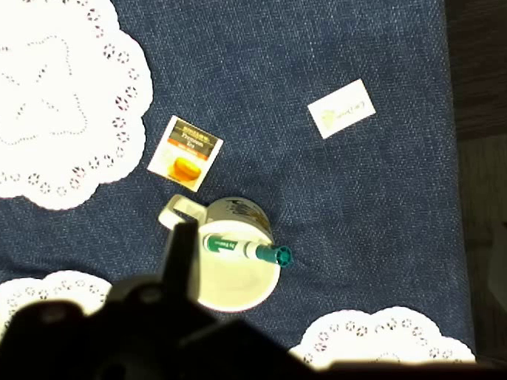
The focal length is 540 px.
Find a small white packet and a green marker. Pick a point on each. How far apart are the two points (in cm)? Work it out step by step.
Small white packet: pixel (341, 109), depth ≈ 54.7 cm
Green marker: pixel (250, 250), depth ≈ 50.7 cm
Gap in the image plane ≈ 16.6 cm
Depth gap = 54.7 − 50.7 = 4.0 cm
Total distance = √(gap in the image plane² + depth gap²) = √(16.6² + 4.0²) = 17.1 cm
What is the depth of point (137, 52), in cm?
53.7
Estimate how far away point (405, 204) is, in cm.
57.9
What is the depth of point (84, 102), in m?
0.558
